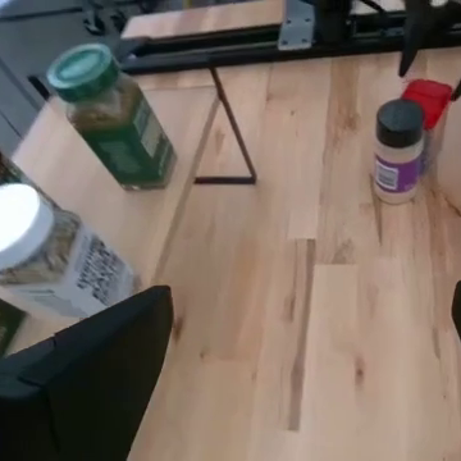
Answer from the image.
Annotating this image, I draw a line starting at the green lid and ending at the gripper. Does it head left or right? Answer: right
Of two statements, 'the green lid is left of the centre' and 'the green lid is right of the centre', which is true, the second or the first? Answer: the first
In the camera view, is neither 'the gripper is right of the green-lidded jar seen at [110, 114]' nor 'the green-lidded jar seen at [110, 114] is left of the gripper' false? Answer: yes
